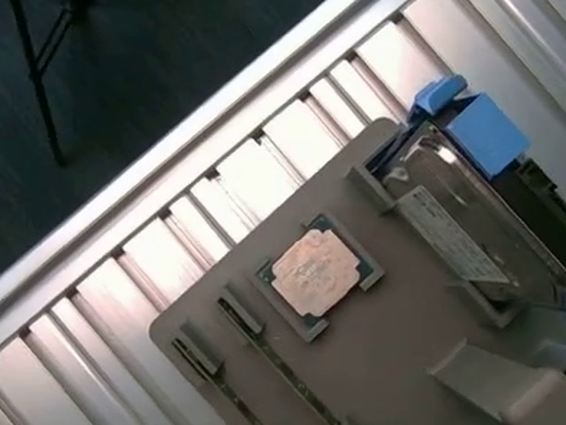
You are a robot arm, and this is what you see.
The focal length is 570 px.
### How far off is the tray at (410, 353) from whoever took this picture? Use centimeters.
35 centimeters

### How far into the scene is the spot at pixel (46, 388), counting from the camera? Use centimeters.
36 centimeters

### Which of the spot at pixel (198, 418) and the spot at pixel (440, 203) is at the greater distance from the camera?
The spot at pixel (198, 418)

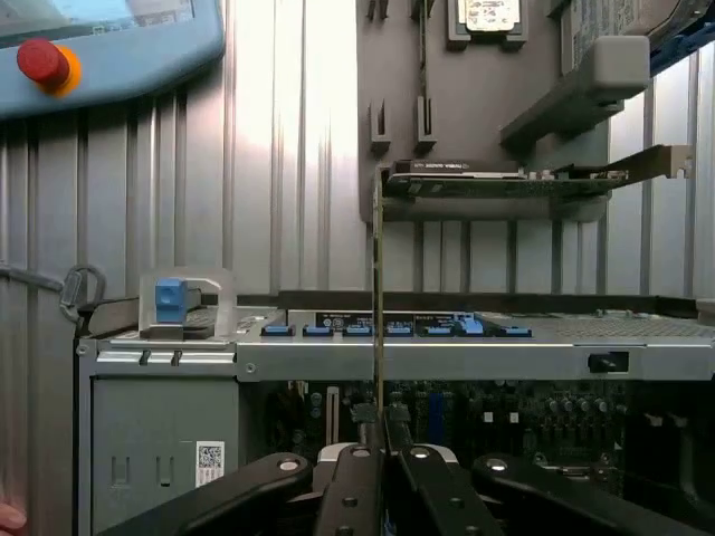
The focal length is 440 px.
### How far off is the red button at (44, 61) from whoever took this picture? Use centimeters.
30 centimeters

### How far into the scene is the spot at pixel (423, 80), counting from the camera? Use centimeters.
35 centimeters

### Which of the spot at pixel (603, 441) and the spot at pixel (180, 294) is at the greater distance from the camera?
The spot at pixel (603, 441)

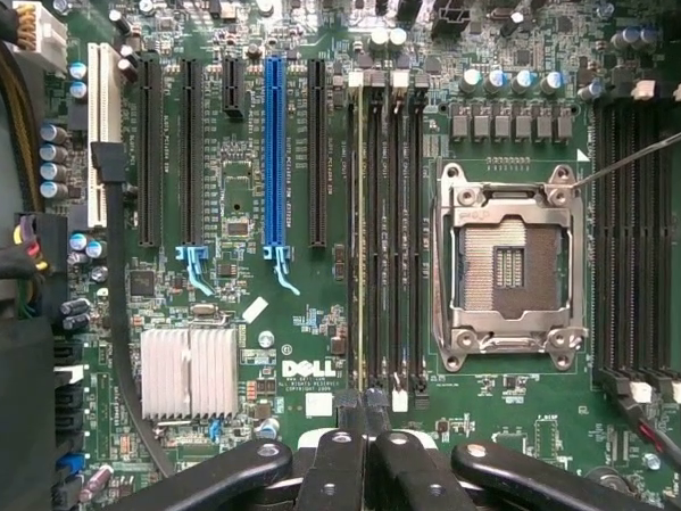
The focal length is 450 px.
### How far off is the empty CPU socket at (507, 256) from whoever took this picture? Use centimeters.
22 centimeters

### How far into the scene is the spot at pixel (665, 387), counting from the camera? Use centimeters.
21 centimeters

